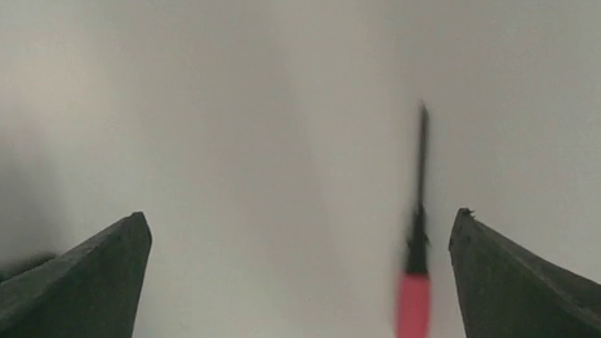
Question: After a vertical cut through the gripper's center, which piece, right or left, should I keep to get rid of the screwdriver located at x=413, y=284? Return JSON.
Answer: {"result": "left"}

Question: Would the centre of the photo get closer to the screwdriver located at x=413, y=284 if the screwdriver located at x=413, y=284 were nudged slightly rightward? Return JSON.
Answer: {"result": "no"}

